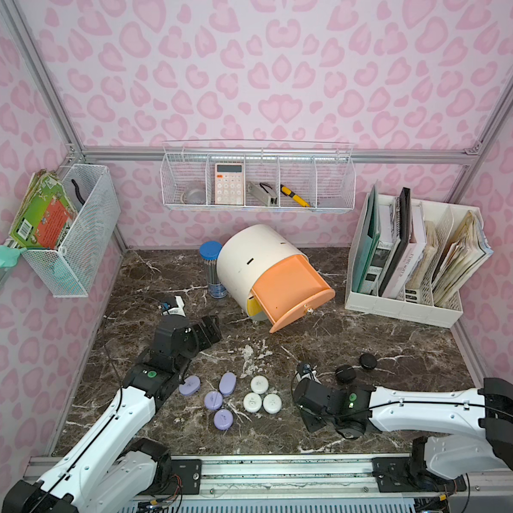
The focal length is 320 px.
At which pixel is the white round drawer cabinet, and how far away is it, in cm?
(245, 253), 93.1 cm
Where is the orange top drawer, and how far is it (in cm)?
(287, 289), 88.0 cm
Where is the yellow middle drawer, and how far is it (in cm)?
(253, 307), 88.6 cm
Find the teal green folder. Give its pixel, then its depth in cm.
(371, 239), 82.1 cm
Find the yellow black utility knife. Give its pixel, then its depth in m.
(287, 191), 1.004 m
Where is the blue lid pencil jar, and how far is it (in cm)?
(209, 250), 94.2 cm
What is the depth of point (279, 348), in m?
0.961
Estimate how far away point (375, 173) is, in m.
1.041
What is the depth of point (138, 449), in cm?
65.4
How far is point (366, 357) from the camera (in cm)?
93.1
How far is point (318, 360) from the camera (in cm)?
94.2
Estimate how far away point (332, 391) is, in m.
0.644
